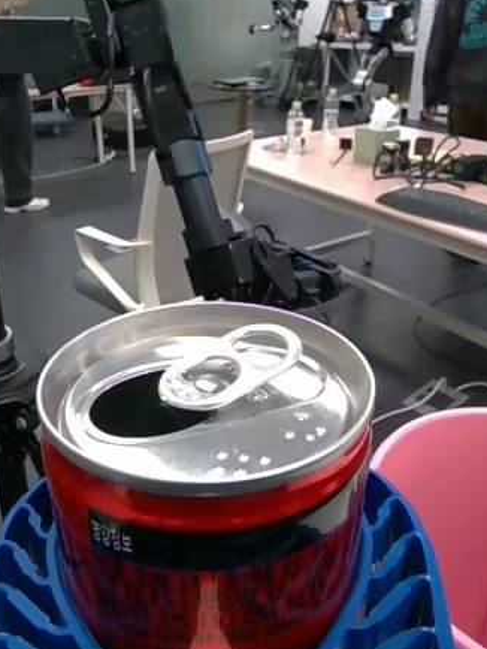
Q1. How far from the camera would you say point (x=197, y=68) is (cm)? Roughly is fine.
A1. 693 centimetres.

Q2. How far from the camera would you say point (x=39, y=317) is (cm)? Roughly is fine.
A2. 264 centimetres.

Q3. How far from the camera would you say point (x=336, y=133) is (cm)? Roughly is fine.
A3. 261 centimetres.

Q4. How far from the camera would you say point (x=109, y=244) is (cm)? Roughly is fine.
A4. 172 centimetres.

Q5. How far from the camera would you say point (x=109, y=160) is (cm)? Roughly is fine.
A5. 524 centimetres.

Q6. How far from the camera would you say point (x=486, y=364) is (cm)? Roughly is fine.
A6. 235 centimetres.

